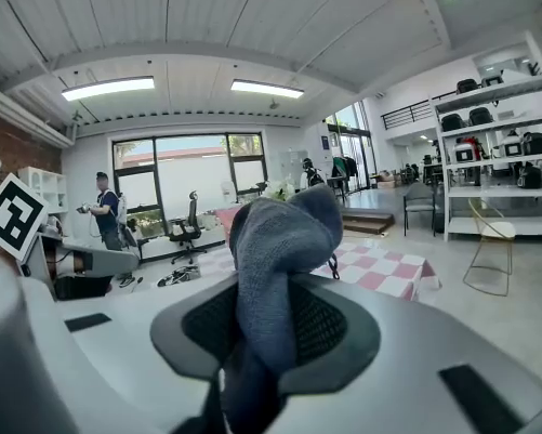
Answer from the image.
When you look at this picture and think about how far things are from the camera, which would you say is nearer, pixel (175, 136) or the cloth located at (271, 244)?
The cloth located at (271, 244).
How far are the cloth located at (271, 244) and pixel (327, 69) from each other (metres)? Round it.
3.19 metres.
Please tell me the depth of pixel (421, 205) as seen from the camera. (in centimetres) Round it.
208 centimetres.
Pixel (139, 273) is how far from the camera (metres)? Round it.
2.37 metres.
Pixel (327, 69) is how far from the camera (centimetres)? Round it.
197 centimetres.
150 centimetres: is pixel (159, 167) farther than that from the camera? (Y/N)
Y.
